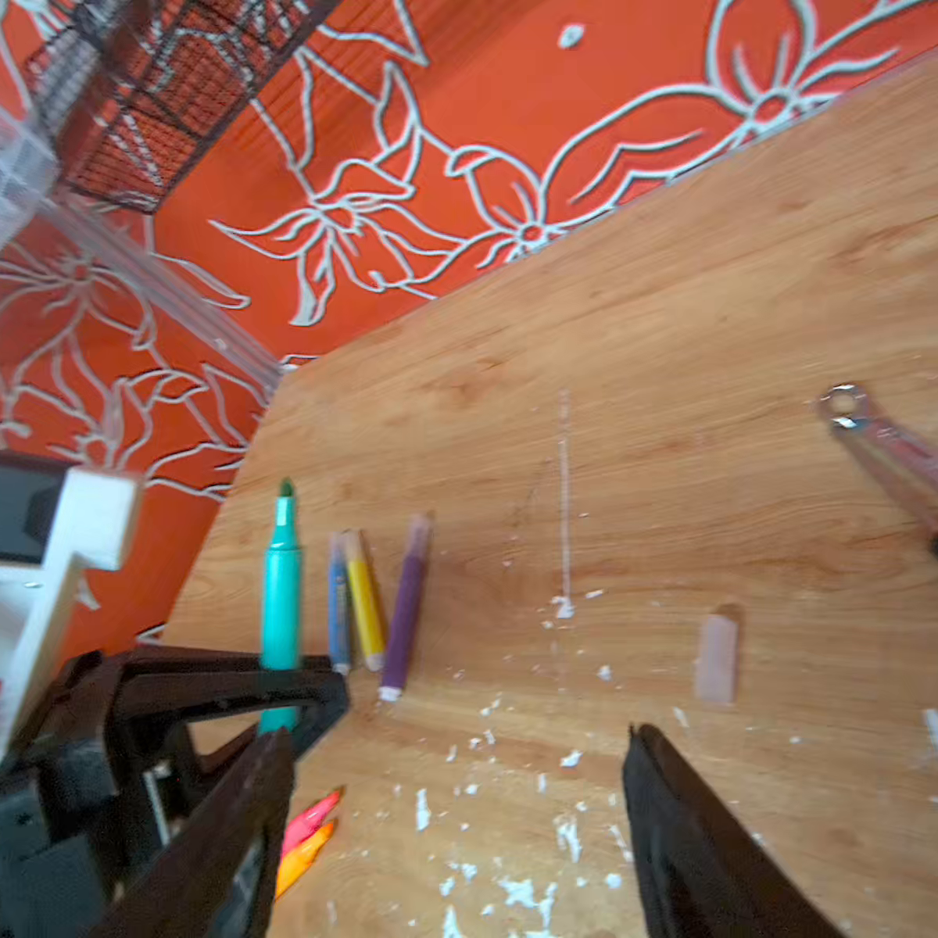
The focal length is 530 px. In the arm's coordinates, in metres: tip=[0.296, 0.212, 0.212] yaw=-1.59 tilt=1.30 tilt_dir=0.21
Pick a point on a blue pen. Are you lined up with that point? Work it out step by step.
Blue pen: at (338, 600)
Spot straight below the gripper: (768, 874)
Offset right in the picture ≈ -0.267 m
Offset up in the picture ≈ 0.194 m
Picture right, in the arm's axes = (cos(yaw), sin(yaw)) = (cos(-1.59), sin(-1.59)) = (-0.019, -1.000)
Picture up, in the arm's axes = (-sin(yaw), cos(yaw)) = (1.000, -0.019)
Move = offset right × picture right + offset up × picture up = -0.267 × (-0.019, -1.000) + 0.194 × (1.000, -0.019) = (0.199, 0.263) m
New position = tip + move = (0.296, 0.212) + (0.199, 0.263) = (0.495, 0.475) m
Distance to move = √(0.199² + 0.263²) = 0.330 m
Lined up (within 0.02 m)? 0.330 ≥ 0.02, so no
